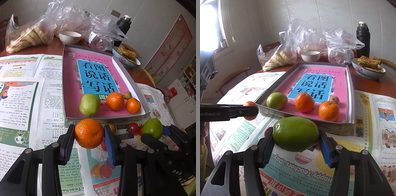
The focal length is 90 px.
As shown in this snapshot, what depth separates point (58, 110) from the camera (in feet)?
0.577

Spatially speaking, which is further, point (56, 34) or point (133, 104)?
point (56, 34)

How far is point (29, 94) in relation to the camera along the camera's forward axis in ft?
0.542

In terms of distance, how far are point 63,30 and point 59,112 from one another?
454mm

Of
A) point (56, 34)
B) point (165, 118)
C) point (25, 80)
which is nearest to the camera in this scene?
point (25, 80)

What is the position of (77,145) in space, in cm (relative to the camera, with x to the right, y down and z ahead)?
(-3.6, 8.4, 14.8)

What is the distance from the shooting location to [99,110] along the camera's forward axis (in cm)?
20.4

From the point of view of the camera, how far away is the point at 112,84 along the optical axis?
284mm

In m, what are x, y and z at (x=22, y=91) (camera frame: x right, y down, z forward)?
(-0.172, -0.018, 0.161)

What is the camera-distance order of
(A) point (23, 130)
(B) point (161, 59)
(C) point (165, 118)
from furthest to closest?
(B) point (161, 59), (C) point (165, 118), (A) point (23, 130)

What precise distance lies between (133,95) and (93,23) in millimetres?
412

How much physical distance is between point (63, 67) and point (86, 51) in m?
0.155

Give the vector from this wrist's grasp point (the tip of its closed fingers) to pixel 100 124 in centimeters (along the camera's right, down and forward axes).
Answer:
(1.4, -1.0, -1.6)

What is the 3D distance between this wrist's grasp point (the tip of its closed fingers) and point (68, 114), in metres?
0.061

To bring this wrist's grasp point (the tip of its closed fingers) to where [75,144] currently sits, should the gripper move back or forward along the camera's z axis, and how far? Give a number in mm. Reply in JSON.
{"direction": "forward", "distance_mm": 21}

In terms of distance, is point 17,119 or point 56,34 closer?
point 17,119

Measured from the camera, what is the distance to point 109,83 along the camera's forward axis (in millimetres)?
280

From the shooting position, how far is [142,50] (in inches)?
50.84

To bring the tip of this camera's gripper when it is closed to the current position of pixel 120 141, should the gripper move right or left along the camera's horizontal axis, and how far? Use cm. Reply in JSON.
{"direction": "right", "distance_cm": 3.3}

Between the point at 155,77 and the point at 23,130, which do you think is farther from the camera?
the point at 155,77

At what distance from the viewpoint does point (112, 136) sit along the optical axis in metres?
0.092

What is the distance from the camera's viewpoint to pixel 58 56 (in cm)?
29.7

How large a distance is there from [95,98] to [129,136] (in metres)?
0.130

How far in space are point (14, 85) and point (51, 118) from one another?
0.138 metres

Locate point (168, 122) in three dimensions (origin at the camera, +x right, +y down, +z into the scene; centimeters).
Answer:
(33.3, 10.7, 32.9)

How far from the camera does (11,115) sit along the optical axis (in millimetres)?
121

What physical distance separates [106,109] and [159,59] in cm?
196.5
